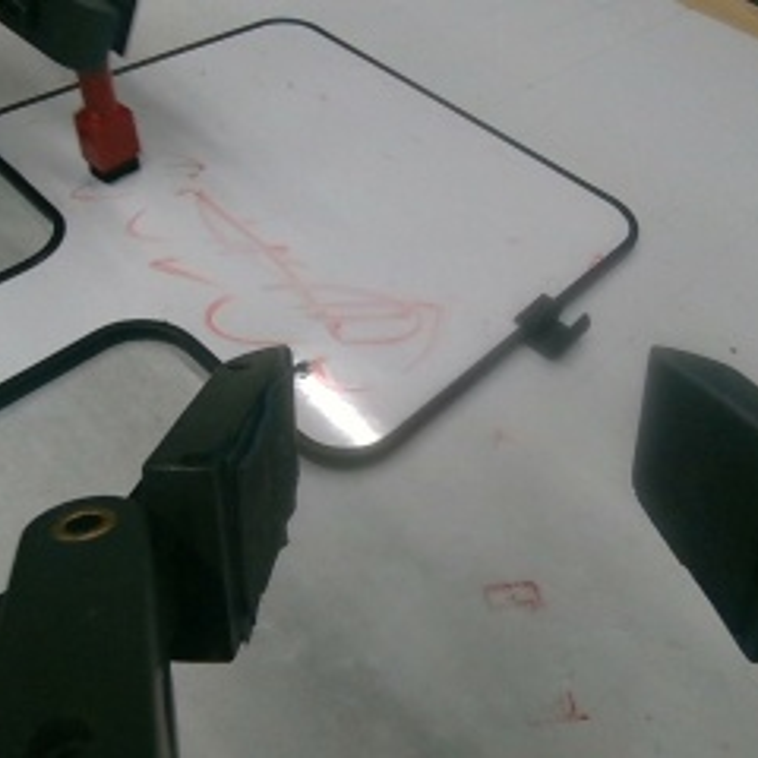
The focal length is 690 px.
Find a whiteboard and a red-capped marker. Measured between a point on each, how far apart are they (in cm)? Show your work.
Whiteboard: pixel (333, 222), depth: about 23.6 cm
Red-capped marker: pixel (105, 118), depth: about 21.9 cm
Difference in the image plane: about 7.7 cm
Depth difference = 23.6 - 21.9 = 1.7 cm
Total distance = sqrt(difference in the image plane^2 + depth difference^2) = sqrt(7.7^2 + 1.7^2) = 7.9 cm
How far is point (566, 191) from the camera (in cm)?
26.4
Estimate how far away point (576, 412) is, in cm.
20.2
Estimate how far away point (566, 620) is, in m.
0.162
